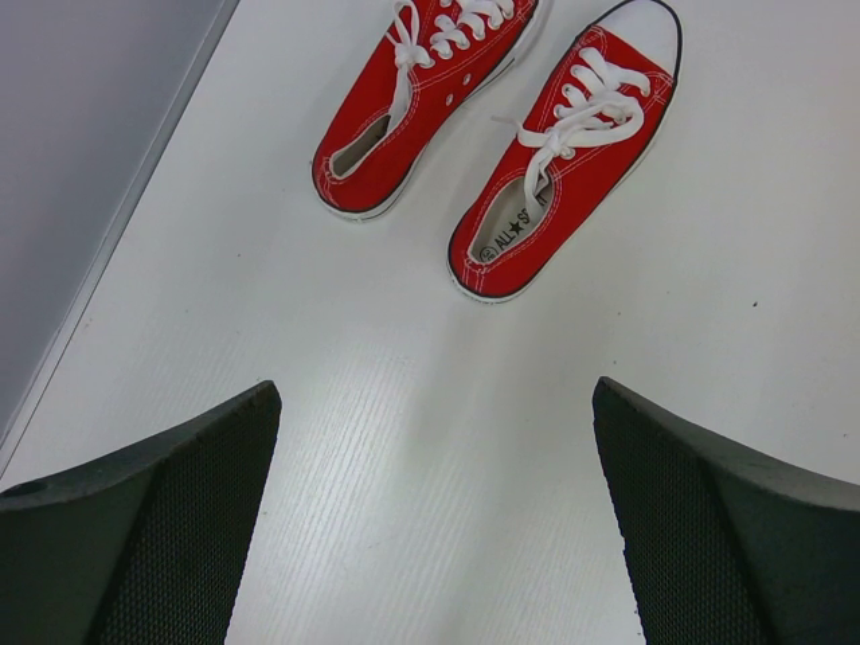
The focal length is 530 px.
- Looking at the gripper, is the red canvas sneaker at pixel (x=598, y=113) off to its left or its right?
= right
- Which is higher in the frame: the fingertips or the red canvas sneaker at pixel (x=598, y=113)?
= The red canvas sneaker at pixel (x=598, y=113).
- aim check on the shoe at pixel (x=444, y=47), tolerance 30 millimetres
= Yes.
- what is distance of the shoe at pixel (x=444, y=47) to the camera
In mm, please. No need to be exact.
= 334
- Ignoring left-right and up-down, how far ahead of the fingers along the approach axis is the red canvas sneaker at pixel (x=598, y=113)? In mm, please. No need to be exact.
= 243
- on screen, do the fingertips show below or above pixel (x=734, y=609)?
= Above.
